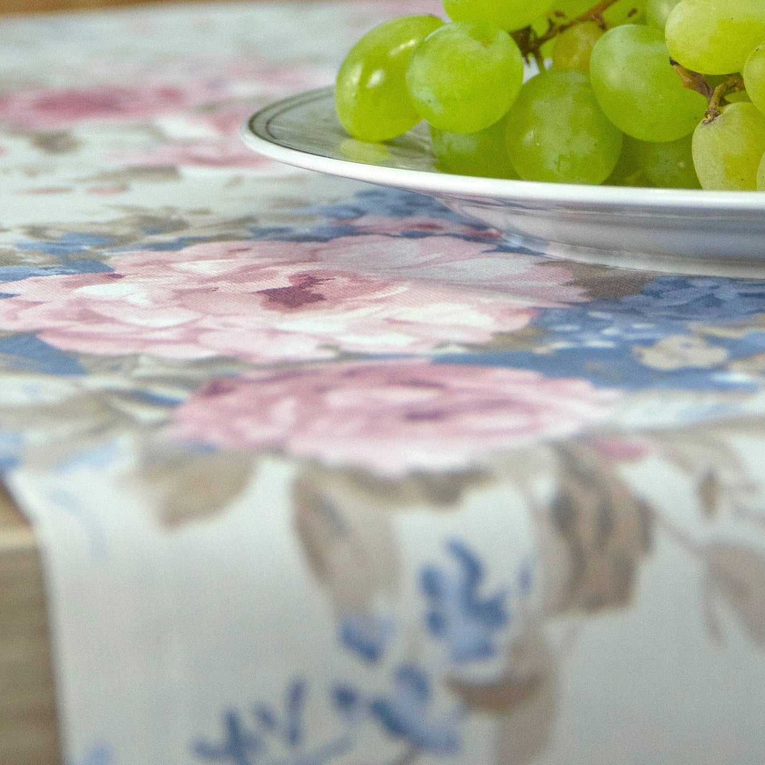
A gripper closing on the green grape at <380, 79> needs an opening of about 17 mm.
